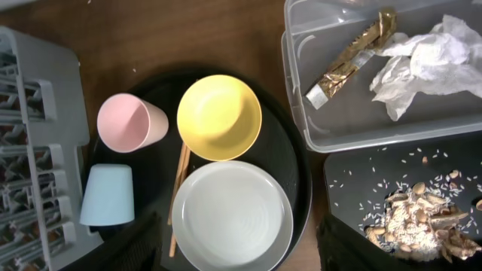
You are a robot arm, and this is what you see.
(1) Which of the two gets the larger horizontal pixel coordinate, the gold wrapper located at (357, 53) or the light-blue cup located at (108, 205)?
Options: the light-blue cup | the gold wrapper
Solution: the gold wrapper
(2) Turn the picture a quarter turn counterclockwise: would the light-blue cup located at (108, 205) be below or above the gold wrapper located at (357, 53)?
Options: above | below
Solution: below
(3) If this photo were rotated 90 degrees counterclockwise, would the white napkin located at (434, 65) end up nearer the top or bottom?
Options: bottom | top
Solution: top
